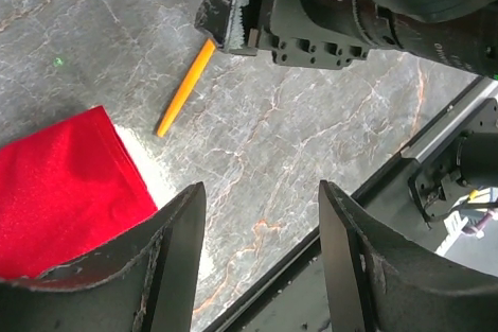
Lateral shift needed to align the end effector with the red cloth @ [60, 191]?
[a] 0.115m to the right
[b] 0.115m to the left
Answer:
[b] 0.115m to the left
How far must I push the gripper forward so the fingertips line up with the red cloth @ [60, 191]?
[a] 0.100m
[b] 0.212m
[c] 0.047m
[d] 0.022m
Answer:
[c] 0.047m
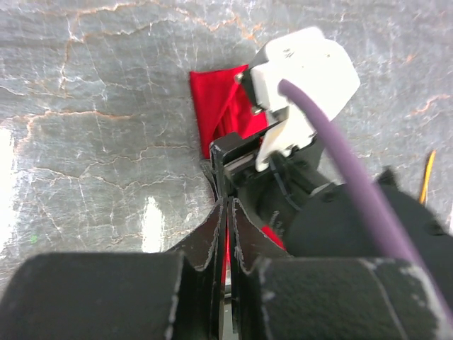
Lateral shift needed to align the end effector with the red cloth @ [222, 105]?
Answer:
0.006m to the left
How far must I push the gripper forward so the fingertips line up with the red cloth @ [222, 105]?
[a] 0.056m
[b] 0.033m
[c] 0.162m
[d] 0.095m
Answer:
[c] 0.162m
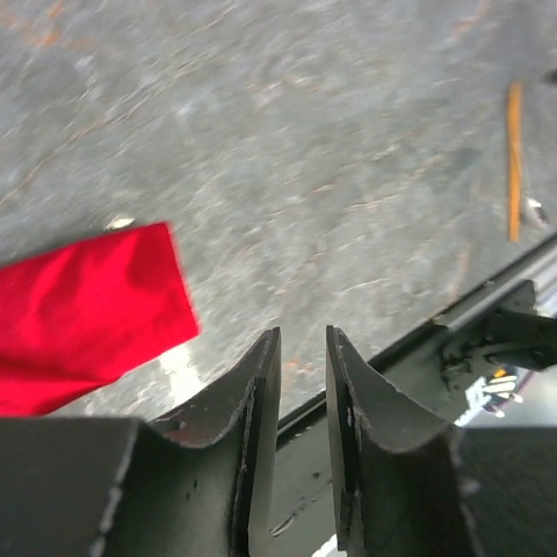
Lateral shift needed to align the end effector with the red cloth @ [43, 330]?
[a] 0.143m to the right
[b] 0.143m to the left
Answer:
[b] 0.143m to the left
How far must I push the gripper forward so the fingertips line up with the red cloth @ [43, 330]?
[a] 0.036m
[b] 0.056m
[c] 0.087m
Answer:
[b] 0.056m
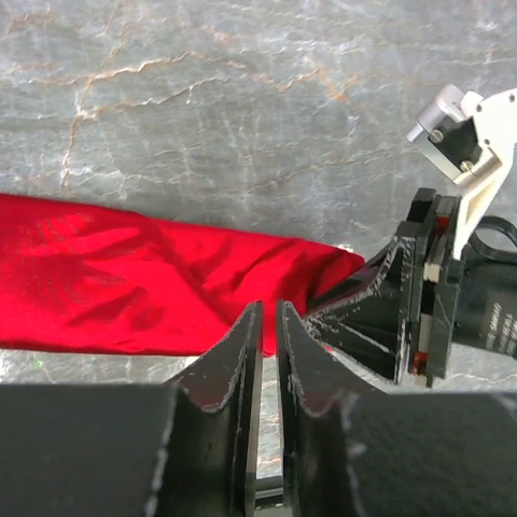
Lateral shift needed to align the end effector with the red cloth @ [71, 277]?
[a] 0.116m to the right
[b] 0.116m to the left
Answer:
[b] 0.116m to the left
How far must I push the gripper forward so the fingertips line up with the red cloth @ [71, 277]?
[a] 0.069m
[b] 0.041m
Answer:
[a] 0.069m
